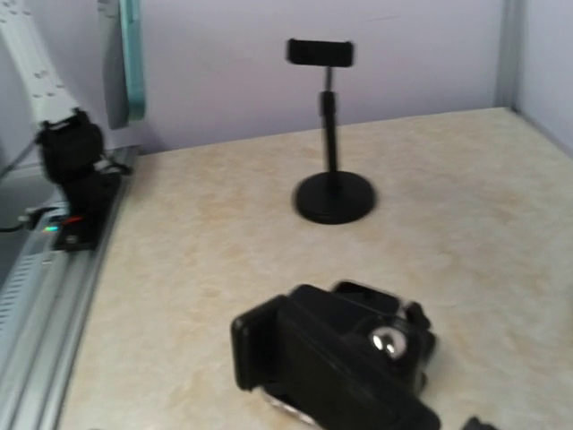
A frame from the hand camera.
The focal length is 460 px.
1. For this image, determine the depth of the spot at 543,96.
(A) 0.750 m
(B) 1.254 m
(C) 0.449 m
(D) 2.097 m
A
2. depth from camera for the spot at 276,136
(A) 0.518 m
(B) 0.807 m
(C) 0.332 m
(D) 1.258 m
B
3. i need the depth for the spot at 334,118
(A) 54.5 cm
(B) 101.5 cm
A
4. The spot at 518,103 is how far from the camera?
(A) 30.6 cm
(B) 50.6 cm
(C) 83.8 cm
C
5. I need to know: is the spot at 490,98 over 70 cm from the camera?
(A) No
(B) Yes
B
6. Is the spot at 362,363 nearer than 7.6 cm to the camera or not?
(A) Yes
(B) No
B
